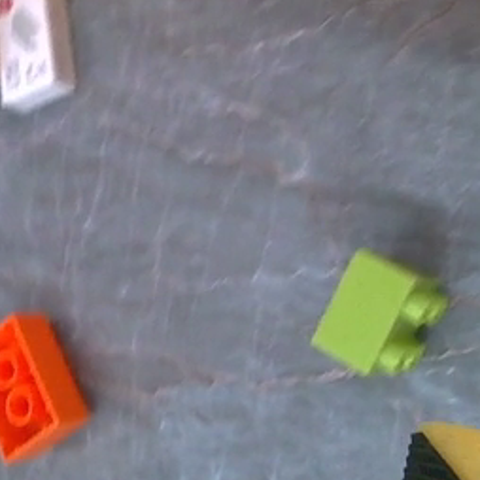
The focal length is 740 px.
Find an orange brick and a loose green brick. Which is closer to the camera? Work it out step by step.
Orange brick: pixel (25, 386), depth: about 28.5 cm
Loose green brick: pixel (378, 314), depth: about 21.0 cm
Compare the depths: 21.0 < 28.5
Closer: loose green brick
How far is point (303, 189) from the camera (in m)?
0.261
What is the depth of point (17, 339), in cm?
29.8
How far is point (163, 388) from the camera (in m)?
0.278
